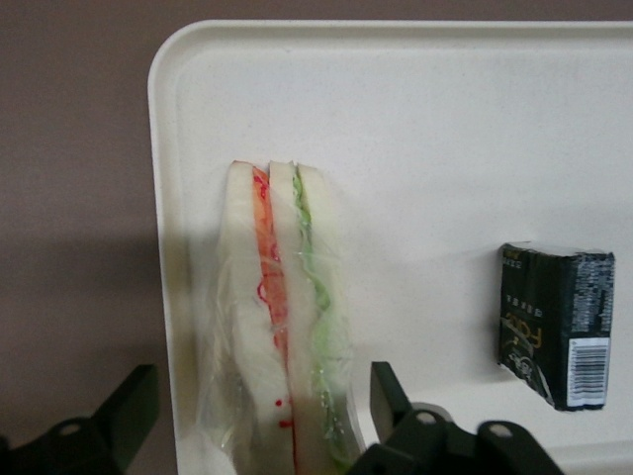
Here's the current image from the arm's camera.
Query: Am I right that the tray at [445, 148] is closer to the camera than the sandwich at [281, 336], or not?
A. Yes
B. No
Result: B
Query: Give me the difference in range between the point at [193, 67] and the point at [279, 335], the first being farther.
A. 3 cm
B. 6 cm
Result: B
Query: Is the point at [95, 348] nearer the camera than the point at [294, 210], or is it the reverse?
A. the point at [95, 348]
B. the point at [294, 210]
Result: B
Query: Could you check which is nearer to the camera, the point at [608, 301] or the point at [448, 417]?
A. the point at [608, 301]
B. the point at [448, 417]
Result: A
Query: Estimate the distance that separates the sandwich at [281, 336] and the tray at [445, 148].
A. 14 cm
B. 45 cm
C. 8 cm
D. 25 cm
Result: A
